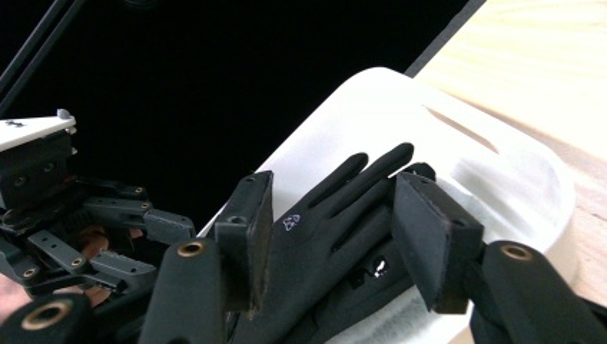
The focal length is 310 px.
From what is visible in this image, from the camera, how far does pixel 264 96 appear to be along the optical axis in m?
0.920

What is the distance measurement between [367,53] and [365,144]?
74.9 cm

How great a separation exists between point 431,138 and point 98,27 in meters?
0.776

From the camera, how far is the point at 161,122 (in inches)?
33.78

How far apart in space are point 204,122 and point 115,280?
2.535ft

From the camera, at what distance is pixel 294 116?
3.222 ft

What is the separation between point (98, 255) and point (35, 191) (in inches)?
3.20

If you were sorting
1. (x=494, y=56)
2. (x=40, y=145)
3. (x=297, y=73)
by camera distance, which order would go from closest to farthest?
(x=40, y=145) → (x=494, y=56) → (x=297, y=73)

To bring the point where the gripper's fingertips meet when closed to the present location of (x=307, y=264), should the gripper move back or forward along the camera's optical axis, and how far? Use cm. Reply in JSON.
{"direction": "forward", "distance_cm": 7.9}

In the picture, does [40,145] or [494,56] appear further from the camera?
[494,56]

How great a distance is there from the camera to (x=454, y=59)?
335 millimetres

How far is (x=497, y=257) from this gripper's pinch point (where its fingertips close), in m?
0.058

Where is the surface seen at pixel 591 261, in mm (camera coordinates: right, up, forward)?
(169, -52, 181)

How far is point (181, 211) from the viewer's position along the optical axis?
101.7 cm

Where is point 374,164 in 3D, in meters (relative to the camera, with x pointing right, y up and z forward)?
(0.051, 0.006, 0.222)

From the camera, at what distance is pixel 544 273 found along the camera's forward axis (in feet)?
0.200

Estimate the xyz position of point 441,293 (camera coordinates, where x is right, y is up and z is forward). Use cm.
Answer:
(3.4, -2.9, 7.5)

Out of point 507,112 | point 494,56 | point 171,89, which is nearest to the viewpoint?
point 507,112

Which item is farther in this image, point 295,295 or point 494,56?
point 494,56

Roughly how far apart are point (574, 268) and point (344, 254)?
0.136 m

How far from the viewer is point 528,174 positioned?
0.540 ft

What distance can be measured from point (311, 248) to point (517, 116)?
205mm

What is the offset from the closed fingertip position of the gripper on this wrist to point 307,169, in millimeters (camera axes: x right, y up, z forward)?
(-5, 9, 189)

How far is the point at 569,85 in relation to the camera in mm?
242

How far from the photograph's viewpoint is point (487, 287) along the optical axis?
0.209ft

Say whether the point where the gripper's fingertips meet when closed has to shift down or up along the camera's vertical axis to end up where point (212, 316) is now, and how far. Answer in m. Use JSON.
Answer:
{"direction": "down", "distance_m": 0.017}
